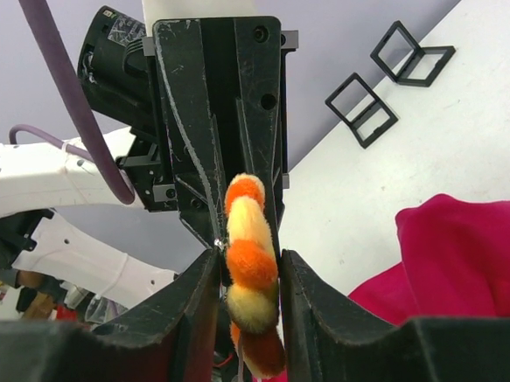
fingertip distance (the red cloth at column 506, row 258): 23.5 centimeters
